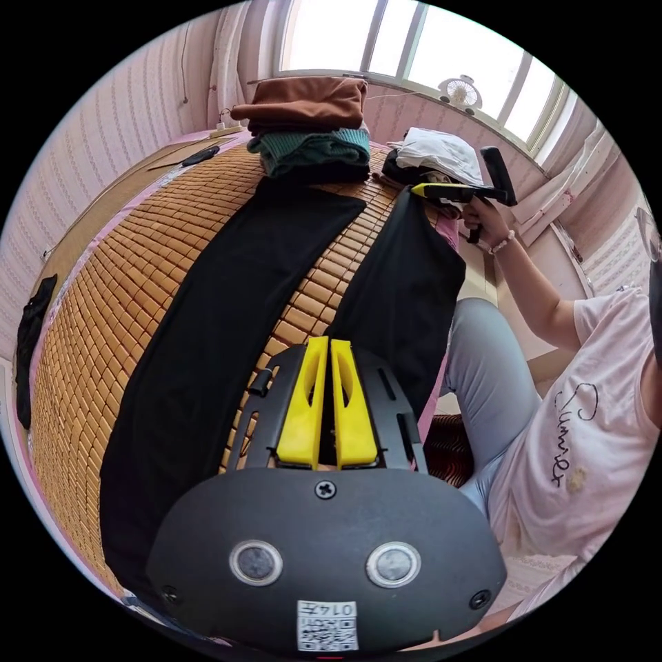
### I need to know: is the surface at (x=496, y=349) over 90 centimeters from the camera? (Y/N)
N

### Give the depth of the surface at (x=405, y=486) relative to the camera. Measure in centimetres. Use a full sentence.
As far as I can tell, the surface at (x=405, y=486) is 4.6 centimeters from the camera.

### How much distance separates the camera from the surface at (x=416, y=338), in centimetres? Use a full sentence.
The camera is separated from the surface at (x=416, y=338) by 31.3 centimeters.

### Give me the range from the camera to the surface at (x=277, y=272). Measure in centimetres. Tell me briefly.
The depth of the surface at (x=277, y=272) is 34.6 centimeters.

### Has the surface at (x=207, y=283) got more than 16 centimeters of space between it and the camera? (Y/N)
Y

